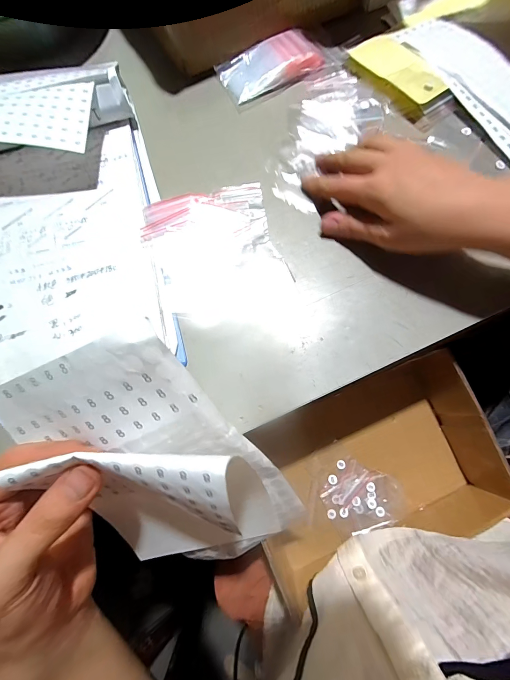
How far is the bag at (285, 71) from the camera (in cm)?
34.7
